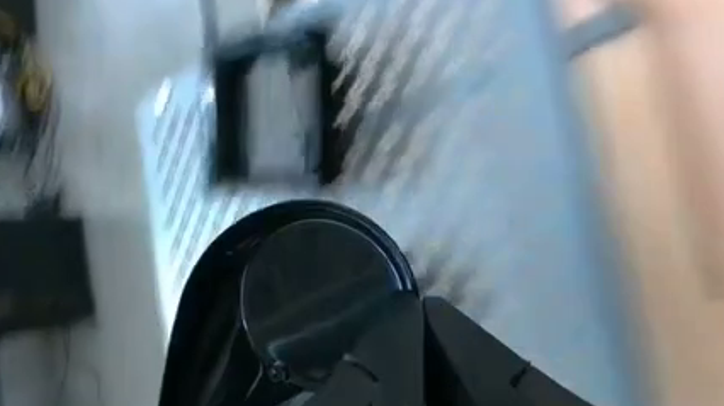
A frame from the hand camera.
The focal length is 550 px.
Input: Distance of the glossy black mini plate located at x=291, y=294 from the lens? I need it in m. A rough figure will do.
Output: Approximately 0.12 m.
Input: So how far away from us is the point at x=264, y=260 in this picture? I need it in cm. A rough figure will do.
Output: 12 cm, roughly.
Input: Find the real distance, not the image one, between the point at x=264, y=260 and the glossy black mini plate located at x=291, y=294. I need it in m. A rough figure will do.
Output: It's about 0.01 m.
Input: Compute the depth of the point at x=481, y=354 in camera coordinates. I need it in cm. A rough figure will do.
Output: 8 cm or so.
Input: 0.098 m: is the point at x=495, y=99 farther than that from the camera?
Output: yes
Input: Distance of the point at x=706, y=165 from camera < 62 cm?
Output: yes
